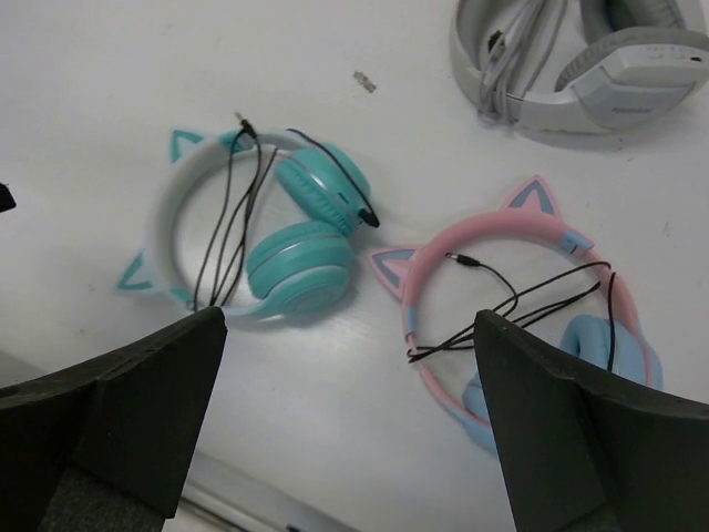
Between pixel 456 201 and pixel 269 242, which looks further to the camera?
pixel 456 201

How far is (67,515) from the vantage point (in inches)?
2.94

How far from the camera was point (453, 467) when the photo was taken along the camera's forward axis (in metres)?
0.346

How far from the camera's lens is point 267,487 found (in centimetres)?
35.1

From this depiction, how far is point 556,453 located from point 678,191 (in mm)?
415

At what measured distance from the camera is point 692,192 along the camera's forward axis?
39.6cm

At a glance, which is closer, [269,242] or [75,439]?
[75,439]

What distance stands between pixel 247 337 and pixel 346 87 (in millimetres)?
271

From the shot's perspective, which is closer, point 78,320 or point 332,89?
point 78,320

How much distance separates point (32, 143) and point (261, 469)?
411 mm

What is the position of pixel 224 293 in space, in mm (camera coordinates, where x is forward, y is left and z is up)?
(398, 128, -28)

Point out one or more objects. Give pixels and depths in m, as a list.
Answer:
- headphones (300, 261): 0.323 m

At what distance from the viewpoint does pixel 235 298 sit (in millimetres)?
395

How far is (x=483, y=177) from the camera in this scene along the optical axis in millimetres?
413

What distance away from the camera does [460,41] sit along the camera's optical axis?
406 millimetres

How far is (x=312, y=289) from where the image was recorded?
0.329 meters

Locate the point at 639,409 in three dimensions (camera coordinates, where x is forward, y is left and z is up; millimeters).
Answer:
(65, -42, -22)

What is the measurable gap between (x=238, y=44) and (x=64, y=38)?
0.206 m
